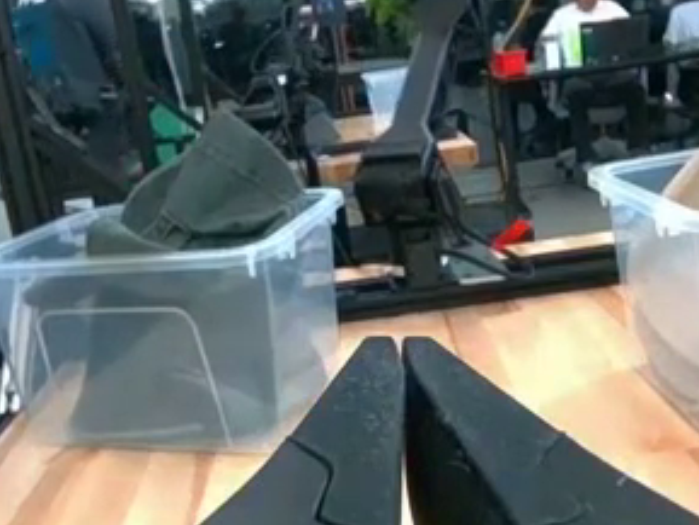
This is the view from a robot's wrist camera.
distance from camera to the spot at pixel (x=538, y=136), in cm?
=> about 377.1 cm
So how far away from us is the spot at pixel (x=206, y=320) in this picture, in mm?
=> about 532 mm
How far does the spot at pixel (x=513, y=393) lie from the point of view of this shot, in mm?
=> about 575 mm
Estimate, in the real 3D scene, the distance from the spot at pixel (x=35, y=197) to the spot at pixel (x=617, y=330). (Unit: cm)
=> about 52.5 cm
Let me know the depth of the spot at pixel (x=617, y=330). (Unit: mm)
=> about 656 mm
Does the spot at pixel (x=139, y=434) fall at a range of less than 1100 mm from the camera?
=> yes
